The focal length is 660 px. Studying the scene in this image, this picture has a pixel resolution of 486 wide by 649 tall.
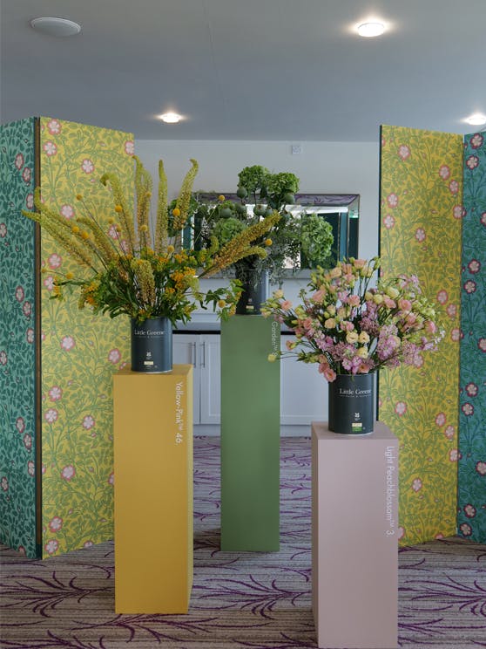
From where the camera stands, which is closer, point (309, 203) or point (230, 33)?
point (230, 33)

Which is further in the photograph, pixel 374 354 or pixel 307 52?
pixel 307 52

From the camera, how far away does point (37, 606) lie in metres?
2.77

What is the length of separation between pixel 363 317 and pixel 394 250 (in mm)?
1014

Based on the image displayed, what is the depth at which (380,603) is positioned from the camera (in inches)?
95.1

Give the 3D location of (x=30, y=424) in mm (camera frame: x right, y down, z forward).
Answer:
(-1057, 495, 3260)

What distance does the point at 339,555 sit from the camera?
2.42 m

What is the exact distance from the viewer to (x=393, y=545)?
7.93 feet

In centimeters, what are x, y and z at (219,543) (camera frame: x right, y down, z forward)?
(-13, 116, 350)

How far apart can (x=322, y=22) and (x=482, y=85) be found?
157cm

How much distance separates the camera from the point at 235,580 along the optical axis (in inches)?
119

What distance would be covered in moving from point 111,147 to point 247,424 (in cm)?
159

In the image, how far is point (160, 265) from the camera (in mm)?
2576

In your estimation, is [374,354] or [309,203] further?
[309,203]

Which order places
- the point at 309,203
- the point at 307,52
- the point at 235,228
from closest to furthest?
the point at 235,228, the point at 307,52, the point at 309,203

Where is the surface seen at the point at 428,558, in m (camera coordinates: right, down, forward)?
(0.92, 1.16, 3.26)

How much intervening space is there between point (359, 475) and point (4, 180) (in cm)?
224

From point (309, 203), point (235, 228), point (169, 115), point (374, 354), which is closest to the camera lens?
point (374, 354)

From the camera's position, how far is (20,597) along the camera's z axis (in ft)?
9.34

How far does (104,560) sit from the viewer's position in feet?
10.6

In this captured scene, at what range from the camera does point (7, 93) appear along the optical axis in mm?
4684

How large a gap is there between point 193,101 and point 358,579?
365cm

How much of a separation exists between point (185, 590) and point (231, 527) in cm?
69
